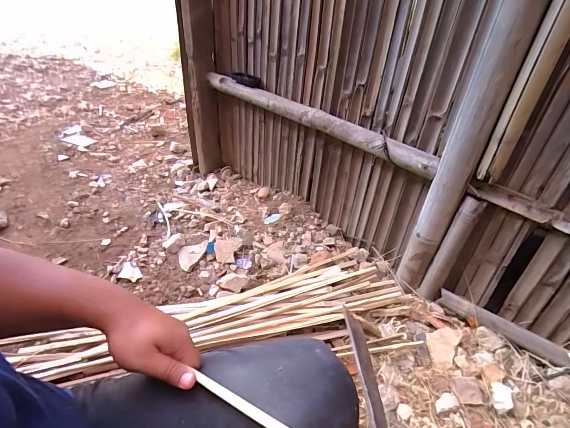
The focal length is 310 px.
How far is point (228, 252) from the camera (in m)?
0.992
